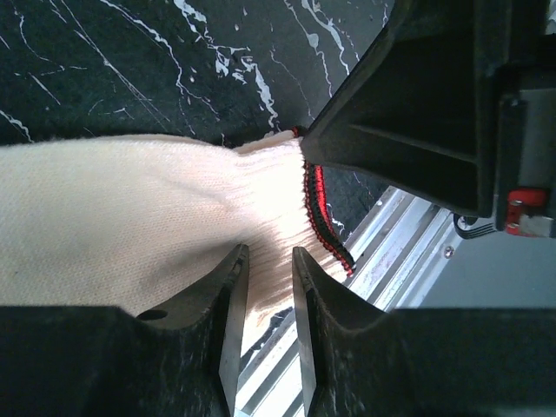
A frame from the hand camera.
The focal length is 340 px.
Q1. By how much does the camera's distance to the spot at (217,238) exceed its distance to the spot at (218,360)?
A1. 6.8 centimeters.

Q2. By how much does the camera's distance to the spot at (498,246) exceed its distance to the spot at (234,208)?
A2. 17.4 centimeters.

Q3. By how much does the camera's distance to the spot at (123,300) exceed its distance to the spot at (388,30)?
A3. 3.4 centimeters.

Q4. Depth of the spot at (389,201) from the viewer?
A4. 22.2 centimeters.

Q5. What distance is there between the spot at (389,201) and the spot at (217,238)?
A5. 13.0 centimeters.

